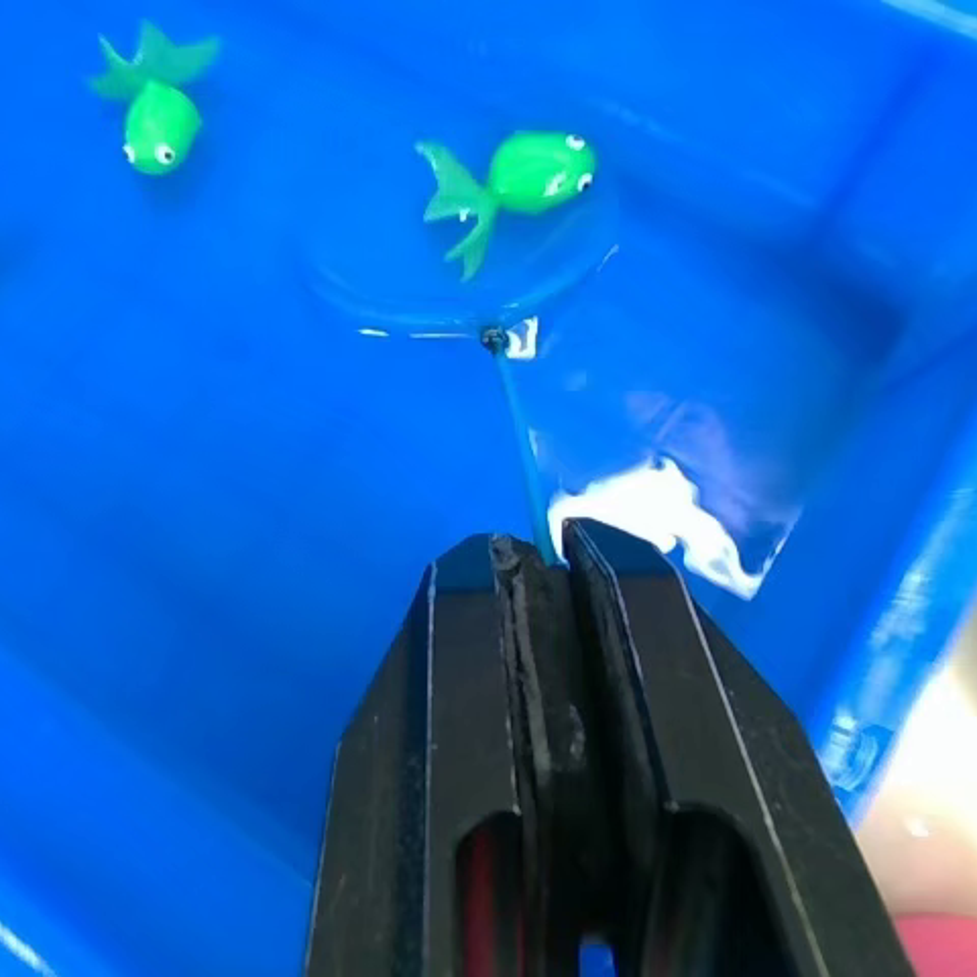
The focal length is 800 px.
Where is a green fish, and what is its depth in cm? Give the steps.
Location: (540, 171)
Opposite edges: (427, 213), (570, 198)
Apparent size = √((570 - 427)² + (213 - 198)²) = 144 px
Real size ≈ 3.3 cm
Distance from the camera = focal length × real size / apparent size = 800 × 3.3 / 144 = 18.3 cm
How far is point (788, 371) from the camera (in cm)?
16.8
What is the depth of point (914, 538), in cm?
10.5
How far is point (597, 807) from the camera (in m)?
0.062
